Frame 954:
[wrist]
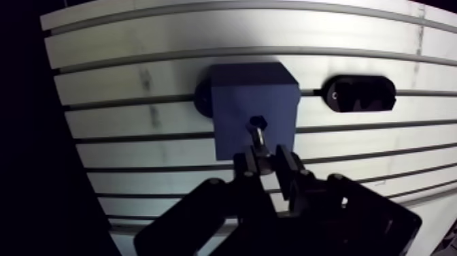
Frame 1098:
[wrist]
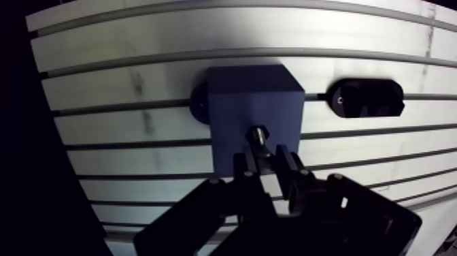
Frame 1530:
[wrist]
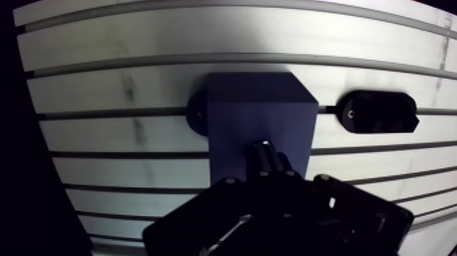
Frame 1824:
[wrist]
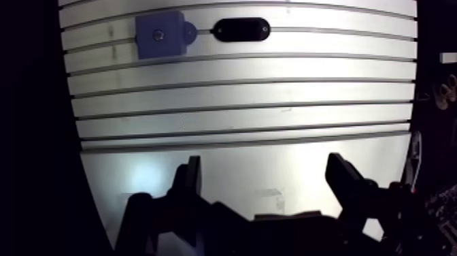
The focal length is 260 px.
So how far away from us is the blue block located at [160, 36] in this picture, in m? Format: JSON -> {"value_m": 0.399}
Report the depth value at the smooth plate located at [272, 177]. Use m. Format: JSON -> {"value_m": 0.560}
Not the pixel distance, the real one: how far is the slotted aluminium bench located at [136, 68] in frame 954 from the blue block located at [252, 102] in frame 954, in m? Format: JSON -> {"value_m": 0.138}
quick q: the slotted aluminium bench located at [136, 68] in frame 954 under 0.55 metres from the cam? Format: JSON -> {"value": true}
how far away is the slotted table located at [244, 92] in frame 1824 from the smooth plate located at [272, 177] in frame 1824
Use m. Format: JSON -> {"value_m": 0.199}
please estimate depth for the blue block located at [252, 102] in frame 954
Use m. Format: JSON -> {"value_m": 0.219}
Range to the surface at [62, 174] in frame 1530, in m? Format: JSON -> {"value_m": 0.283}
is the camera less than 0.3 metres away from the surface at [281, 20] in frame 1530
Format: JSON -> {"value": true}
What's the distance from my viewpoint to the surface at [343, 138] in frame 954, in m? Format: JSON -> {"value_m": 0.321}
